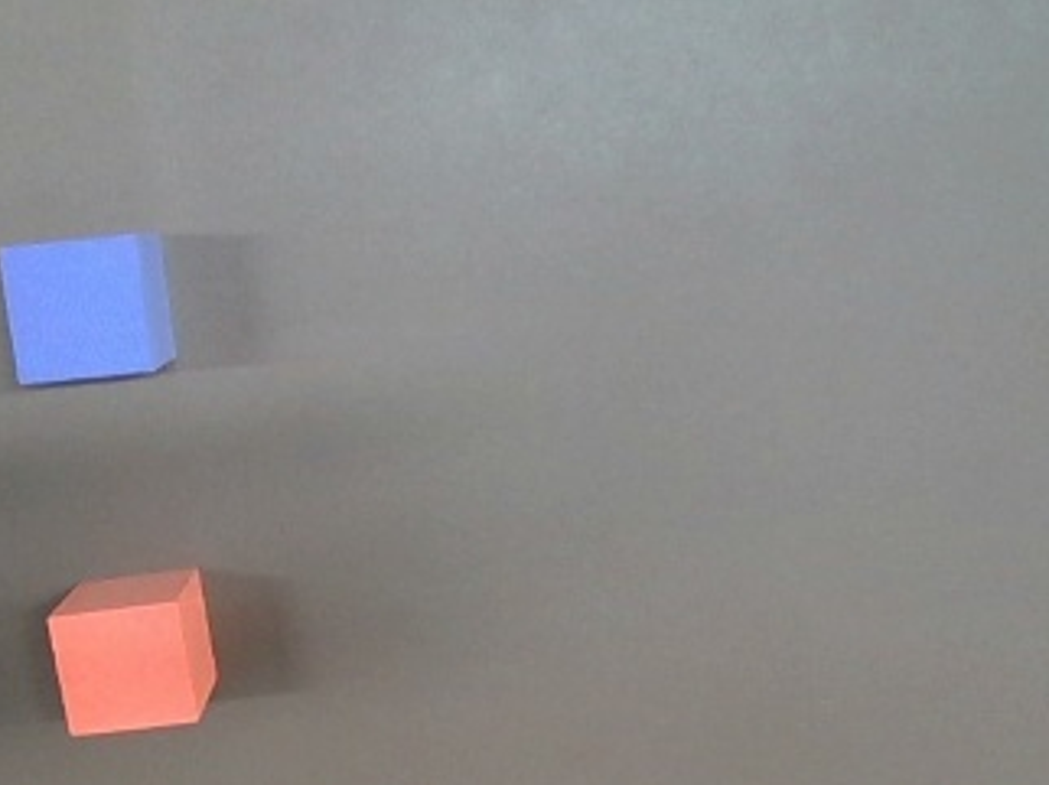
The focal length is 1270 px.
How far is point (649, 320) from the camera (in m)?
0.61
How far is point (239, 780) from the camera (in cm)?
66.1
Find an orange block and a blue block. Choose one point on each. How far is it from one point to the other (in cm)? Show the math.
Orange block: at (138, 669), depth ≈ 58.5 cm
Blue block: at (86, 301), depth ≈ 54.4 cm
Offset across the image ≈ 16.4 cm
Depth offset = 58.5 − 54.4 = 4.1 cm
Total distance = √(offset across the image² + depth offset²) = √(16.4² + 4.1²) = 16.9 cm
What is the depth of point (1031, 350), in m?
0.61
